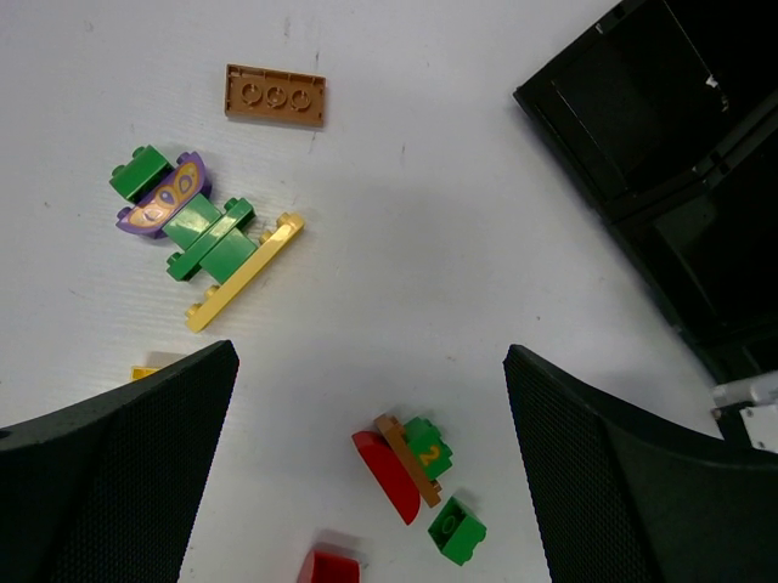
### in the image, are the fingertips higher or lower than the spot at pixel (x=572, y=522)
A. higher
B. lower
A

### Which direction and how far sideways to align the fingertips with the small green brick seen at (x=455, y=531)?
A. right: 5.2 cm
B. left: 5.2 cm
A

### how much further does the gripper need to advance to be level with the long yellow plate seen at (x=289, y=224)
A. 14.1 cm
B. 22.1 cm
A

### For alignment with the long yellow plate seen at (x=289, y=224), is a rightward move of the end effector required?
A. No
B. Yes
A

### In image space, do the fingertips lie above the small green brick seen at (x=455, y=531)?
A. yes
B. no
A

